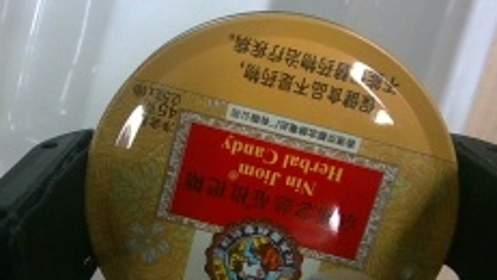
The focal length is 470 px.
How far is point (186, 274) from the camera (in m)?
0.08
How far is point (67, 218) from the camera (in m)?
0.08
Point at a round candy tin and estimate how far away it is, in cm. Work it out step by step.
Location: (270, 194)
Edge pixels: (87, 191), (455, 191)
Span in the image = 455 - 87 = 368 px
True span ~ 6.6 cm
Distance from the camera = focal length * true span / span in the image = 470 * 6.6 / 368 = 8.4 cm
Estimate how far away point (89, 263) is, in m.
0.09
